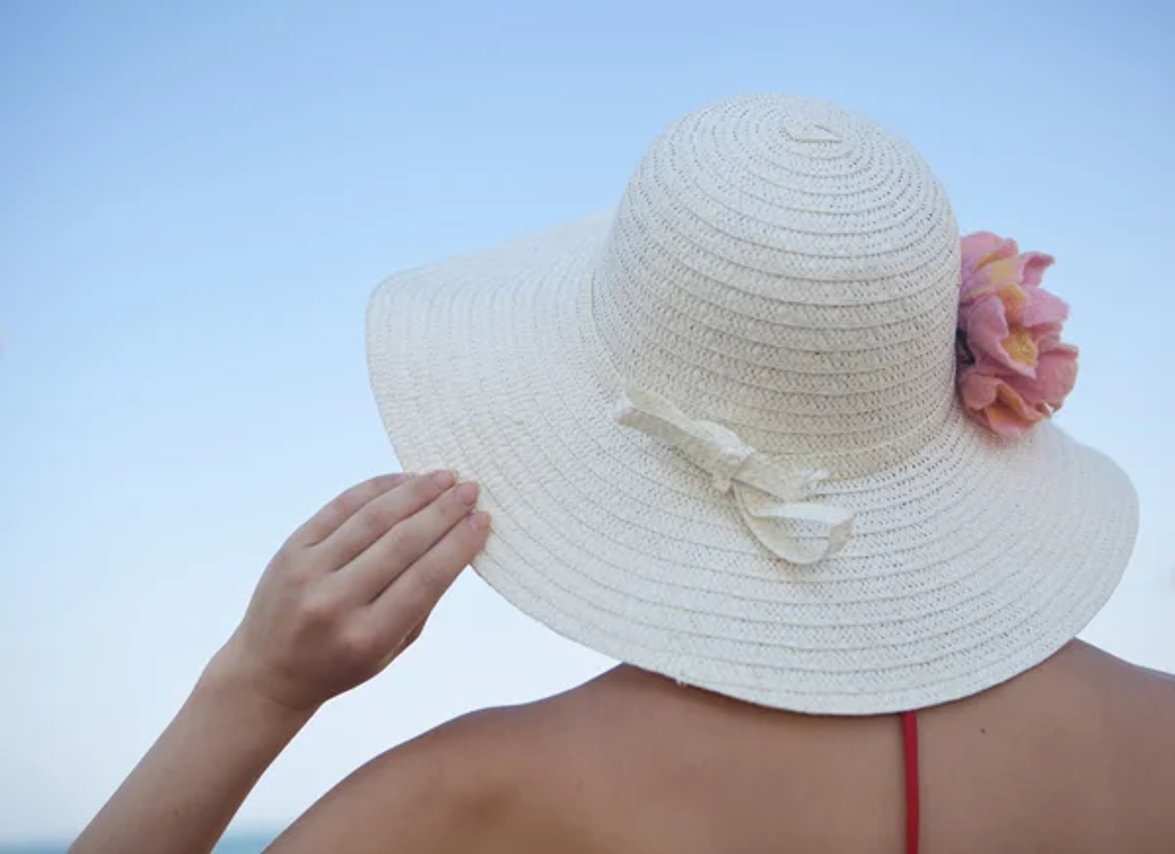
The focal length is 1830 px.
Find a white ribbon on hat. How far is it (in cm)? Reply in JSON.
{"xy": [743, 478], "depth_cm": 91.8}
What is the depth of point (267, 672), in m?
0.86
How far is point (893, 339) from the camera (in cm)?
93.3
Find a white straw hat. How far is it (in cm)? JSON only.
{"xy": [751, 426], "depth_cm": 93.6}
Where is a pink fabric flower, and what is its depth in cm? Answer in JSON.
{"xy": [1011, 337], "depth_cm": 100.3}
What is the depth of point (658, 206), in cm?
93.8
